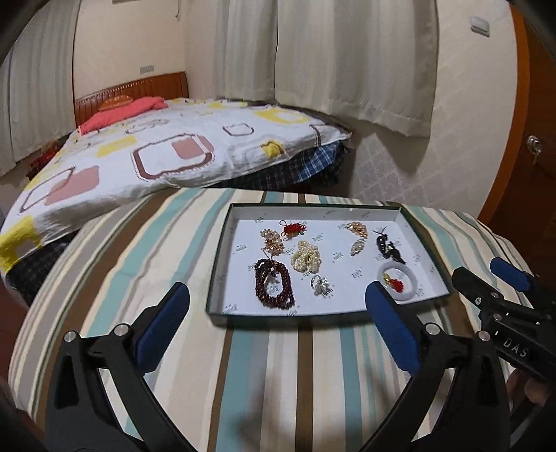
### Not the pixel distance, the real one: how far is the patterned cover at 156,150 from the surface at 447,234? Tell me briefly.
Straight line: 82.4 centimetres.

### Find the depth of the striped cloth at 278,365. Tell me briefly.
Somewhere near 18.9 centimetres.

### How far does the camera sit from the shallow white-lined box at 417,243? Tell me briefly.
The camera is 31.5 centimetres from the shallow white-lined box at 417,243.

### What depth does the camera see the patterned cover at 156,150 at? Tell me briefly.
Somewhere near 57.2 centimetres.

### Could you estimate how far the surface at 262,206 is from the camera? Tell me briefly.
Roughly 36.5 centimetres from the viewpoint.

### How far is the red knot charm at 294,229 from where the picture was taken? Tell me briefly.
Its depth is about 35.2 centimetres.

